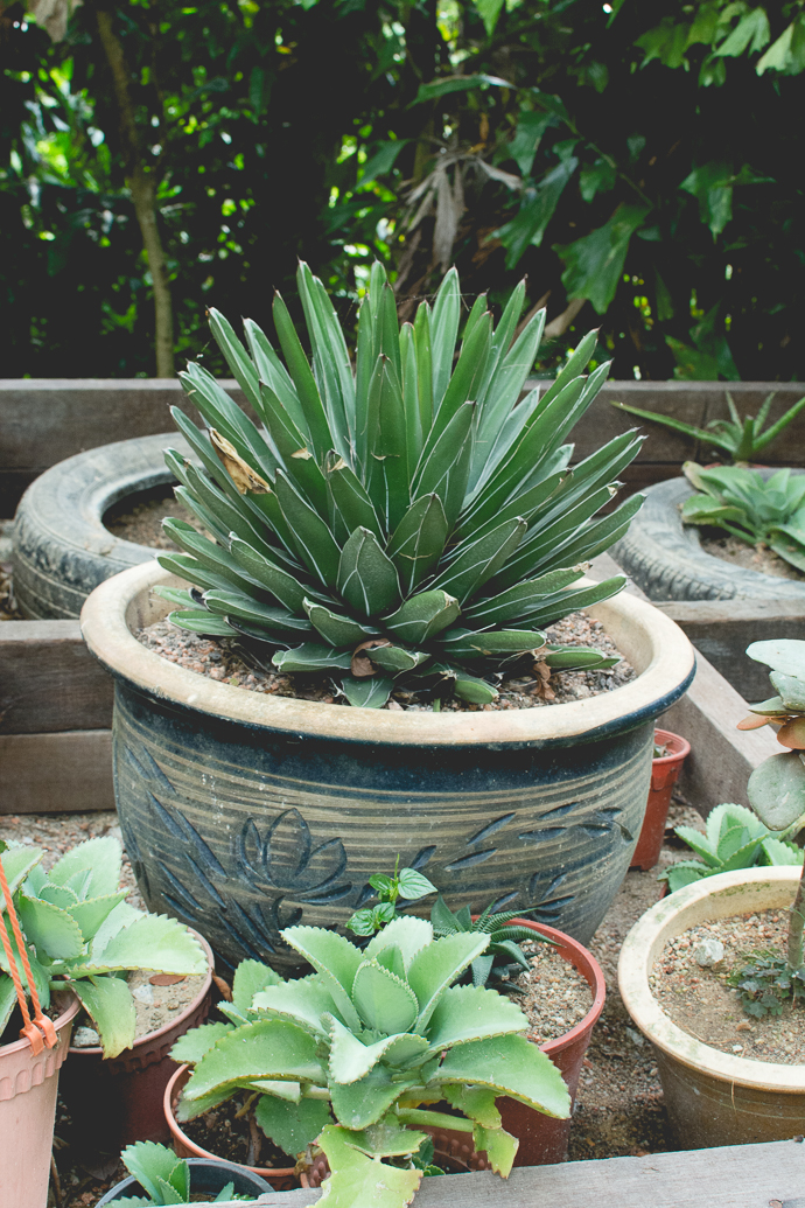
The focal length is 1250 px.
### Compute the depth of the small plastic pot at <562, 1056> in camera coordinates.
A. 153.0 centimetres
B. 33.6 centimetres
C. 55.7 centimetres
D. 92.3 centimetres
D

### Compute the depth of the agave rosette at <394, 495> in camera coordinates.
A. 338.4 centimetres
B. 103.0 centimetres
C. 153.1 centimetres
D. 227.6 centimetres
B

### Compute the depth of the beige pot rim at <394, 726> in camera coordinates.
A. 20.7 centimetres
B. 43.7 centimetres
C. 92.3 centimetres
C

